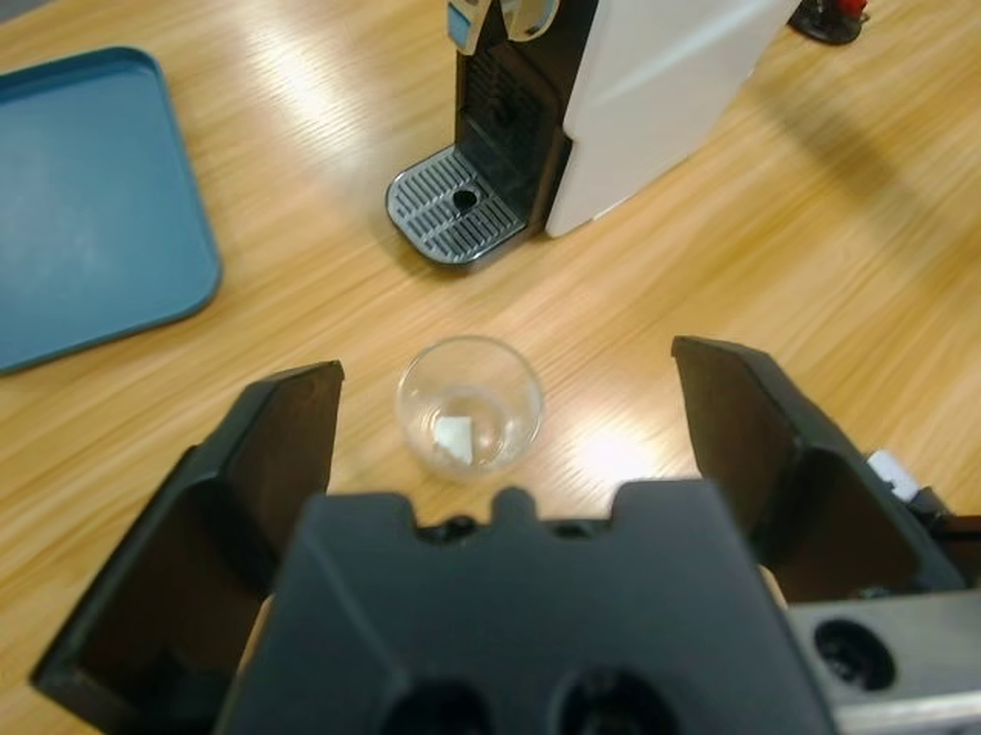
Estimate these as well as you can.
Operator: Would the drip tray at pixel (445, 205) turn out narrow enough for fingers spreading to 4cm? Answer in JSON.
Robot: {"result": false}
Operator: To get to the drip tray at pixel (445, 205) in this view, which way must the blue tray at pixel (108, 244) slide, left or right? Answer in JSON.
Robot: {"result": "right"}
